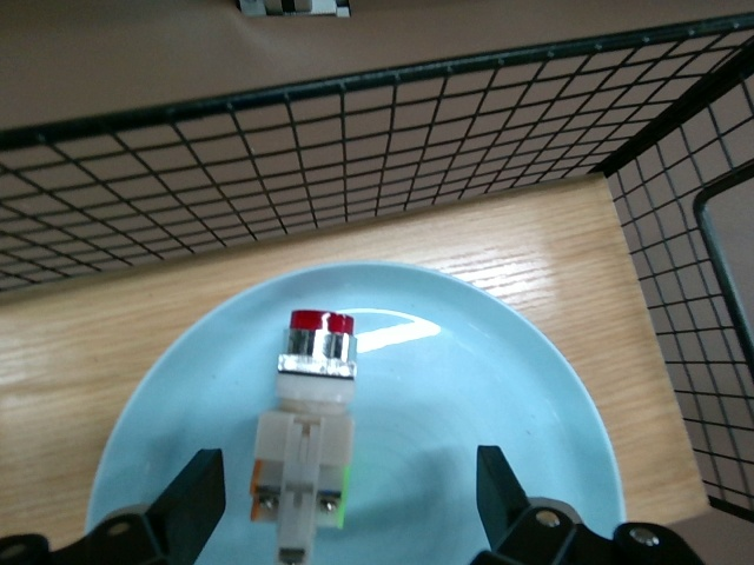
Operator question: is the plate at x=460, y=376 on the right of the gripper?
Yes

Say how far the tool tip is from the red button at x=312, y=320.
The red button at x=312, y=320 sits 5.2 centimeters from the gripper's fingertips.

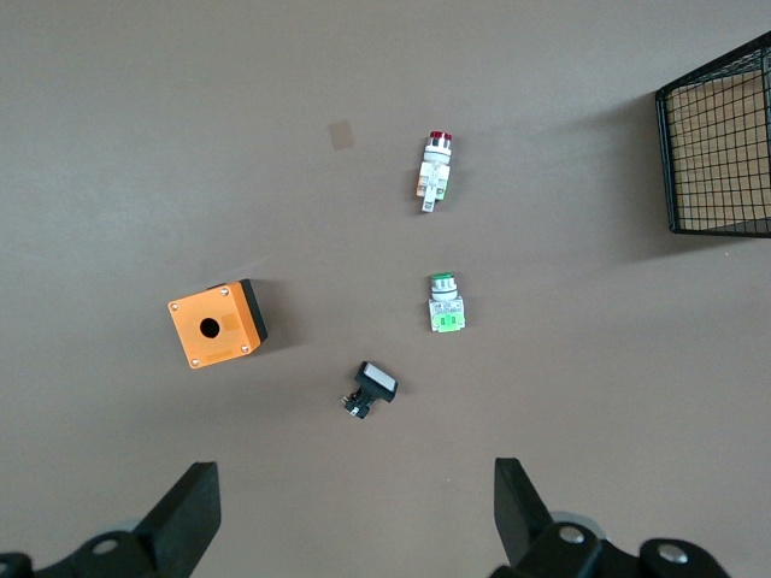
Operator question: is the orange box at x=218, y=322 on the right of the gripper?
No

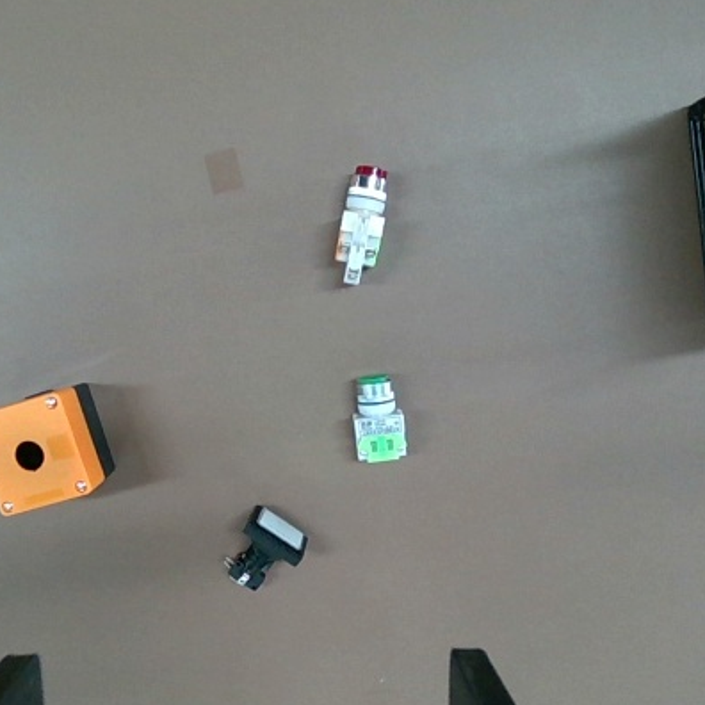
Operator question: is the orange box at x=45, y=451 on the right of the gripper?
No

